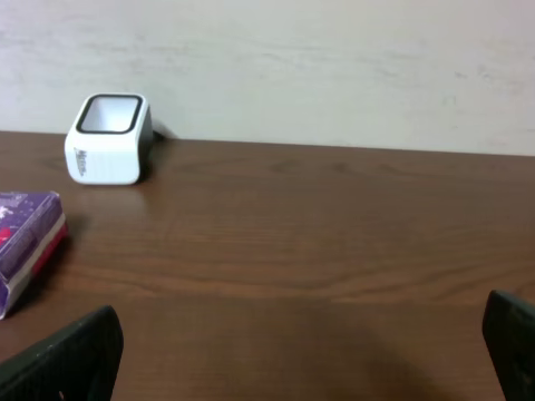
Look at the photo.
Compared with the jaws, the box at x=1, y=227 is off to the left.
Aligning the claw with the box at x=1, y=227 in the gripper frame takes 24 cm to the left and 7 cm down.
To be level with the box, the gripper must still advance 18 cm.
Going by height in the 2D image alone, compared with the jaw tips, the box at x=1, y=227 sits higher.
